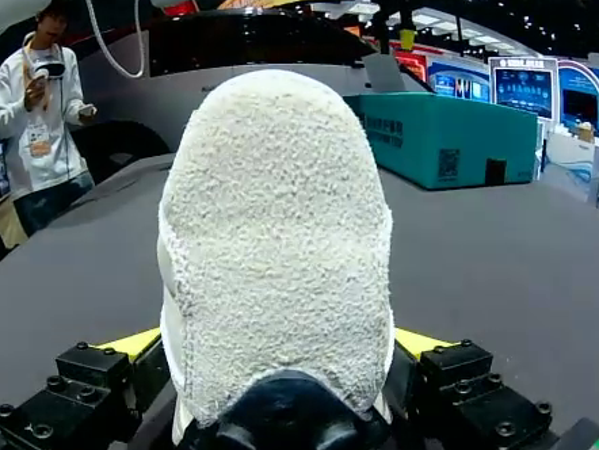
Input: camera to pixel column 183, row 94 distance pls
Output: about 221.2 cm
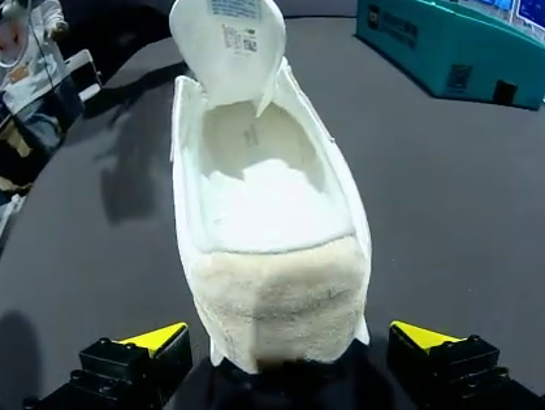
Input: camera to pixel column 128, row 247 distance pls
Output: about 21.0 cm
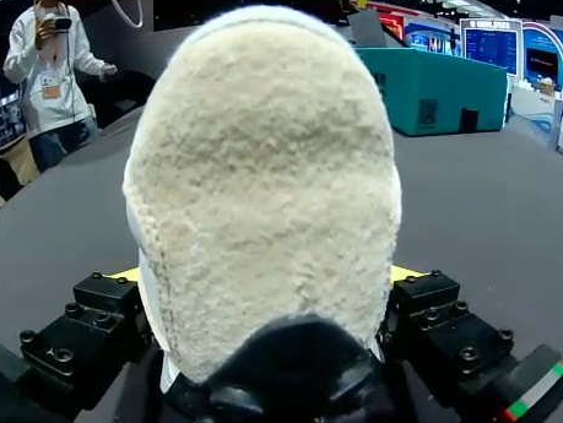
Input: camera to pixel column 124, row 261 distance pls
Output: about 15.9 cm
